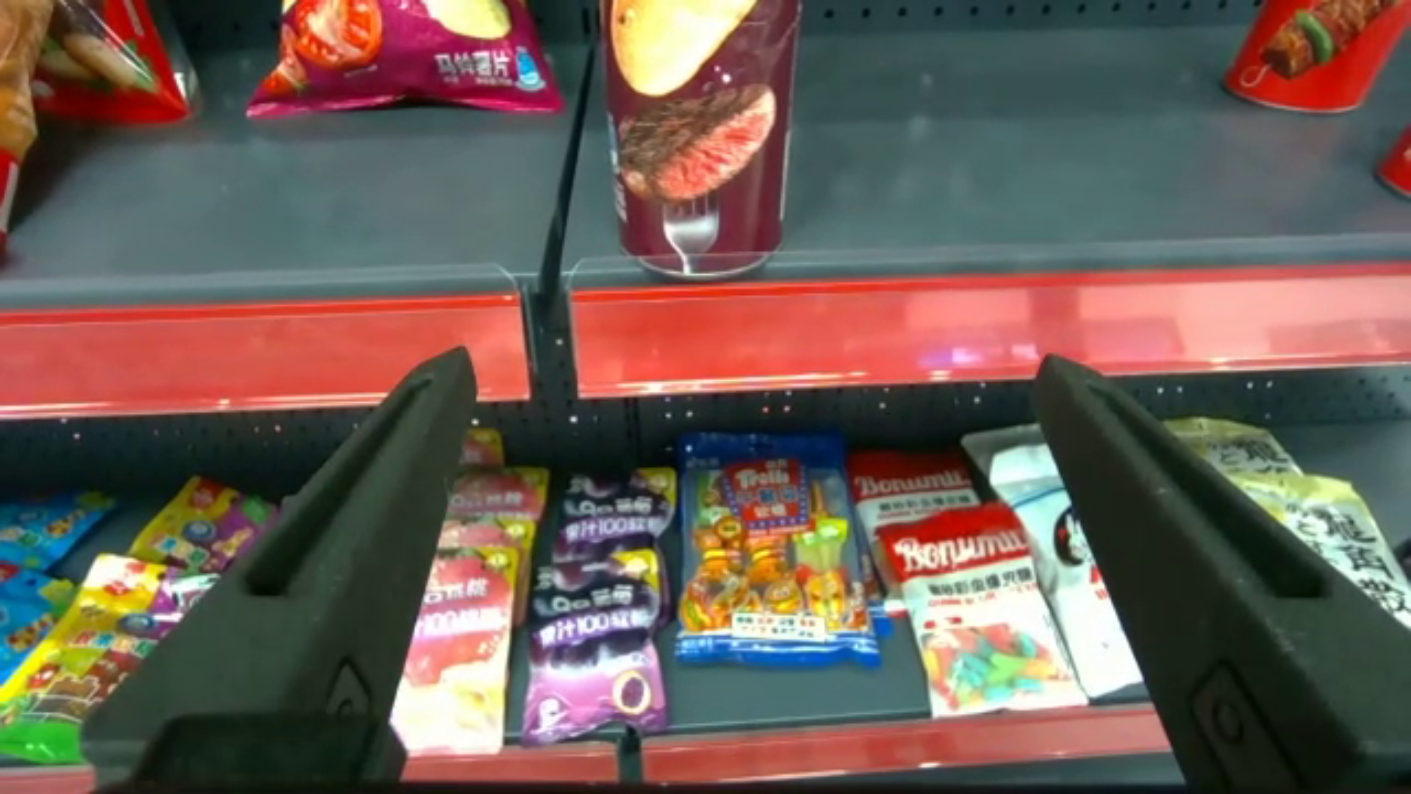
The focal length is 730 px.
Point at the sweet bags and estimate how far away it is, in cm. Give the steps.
Pixel: (759, 530)
Endpoints: (682, 547), (858, 551)
Apparent size = √((858 − 682)² + (551 − 547)²) = 176 px
Real size ≈ 15.4 cm
Depth = focal length × real size / apparent size = 730 × 15.4 / 176 = 63.9 cm
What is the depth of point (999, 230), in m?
0.295
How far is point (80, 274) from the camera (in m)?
0.274
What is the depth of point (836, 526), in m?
0.644
